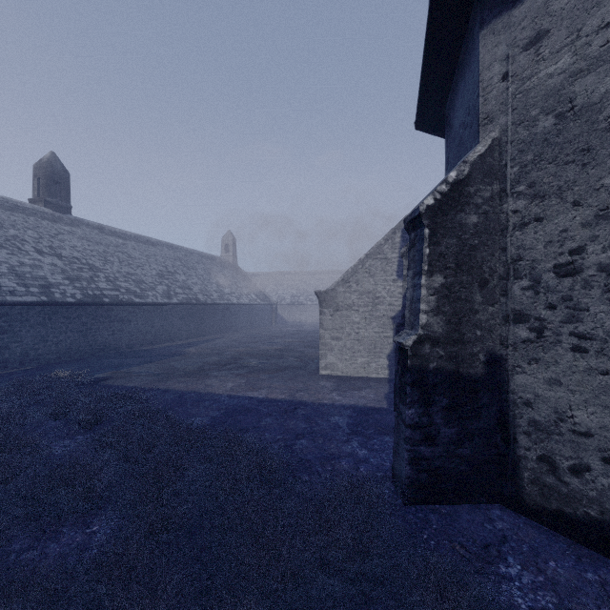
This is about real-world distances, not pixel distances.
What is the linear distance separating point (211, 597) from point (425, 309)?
3.71 metres

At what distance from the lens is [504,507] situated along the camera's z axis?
411cm

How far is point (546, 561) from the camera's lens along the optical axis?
128 inches

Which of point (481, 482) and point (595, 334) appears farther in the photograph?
point (481, 482)

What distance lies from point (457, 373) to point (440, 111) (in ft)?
21.1

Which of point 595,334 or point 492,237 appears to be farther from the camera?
point 492,237

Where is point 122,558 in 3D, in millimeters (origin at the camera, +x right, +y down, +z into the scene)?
(-1642, 2277, 2744)

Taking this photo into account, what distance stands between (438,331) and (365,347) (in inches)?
297

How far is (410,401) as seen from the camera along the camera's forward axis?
4.16m

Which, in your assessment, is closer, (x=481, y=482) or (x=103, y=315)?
(x=481, y=482)

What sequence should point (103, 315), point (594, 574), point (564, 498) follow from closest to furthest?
point (594, 574) → point (564, 498) → point (103, 315)

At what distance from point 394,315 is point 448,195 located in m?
7.59

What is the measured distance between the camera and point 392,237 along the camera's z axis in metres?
11.4

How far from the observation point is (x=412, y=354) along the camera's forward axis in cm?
417

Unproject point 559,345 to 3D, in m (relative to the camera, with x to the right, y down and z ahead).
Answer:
(3.04, 0.48, 3.63)

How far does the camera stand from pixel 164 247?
2986 centimetres

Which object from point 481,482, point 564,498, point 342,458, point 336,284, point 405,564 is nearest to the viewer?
point 405,564

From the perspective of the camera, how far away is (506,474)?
4113mm

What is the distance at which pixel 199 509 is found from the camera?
408 cm

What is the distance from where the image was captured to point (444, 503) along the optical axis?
164 inches

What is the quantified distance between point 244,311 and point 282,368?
21040mm

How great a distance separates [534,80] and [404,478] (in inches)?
214

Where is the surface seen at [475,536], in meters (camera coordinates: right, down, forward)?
(2.01, 2.73, 3.61)
